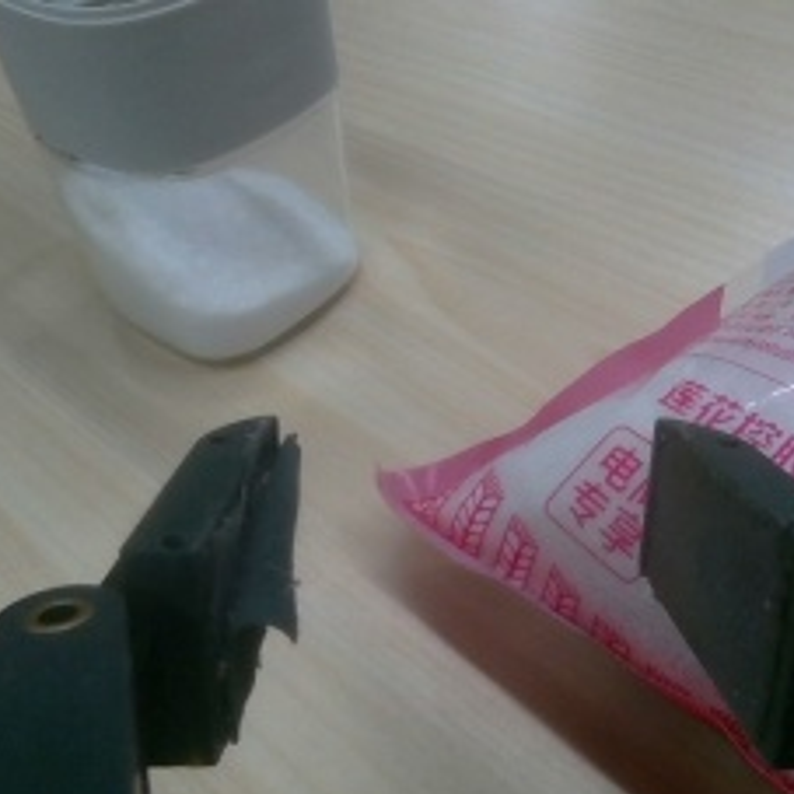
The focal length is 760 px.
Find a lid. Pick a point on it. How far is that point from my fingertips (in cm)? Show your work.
Where the fingertips would meet: at (454, 463), depth ≈ 11.2 cm
Lid: at (155, 82), depth ≈ 16.5 cm
Ahead = object depth - fingertip depth = 16.5 - 11.2 = 5.3 cm
Right of the fingertips ≈ -6.1 cm
Down from the fingertips ≈ -8.0 cm
Straight-line distance = √(ahead² + right² + down²) = √(5.3² + (-6.1)² + (-8.0)²) = 11.4 cm
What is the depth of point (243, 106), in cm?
17.9
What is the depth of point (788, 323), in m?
0.157
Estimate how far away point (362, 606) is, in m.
0.180
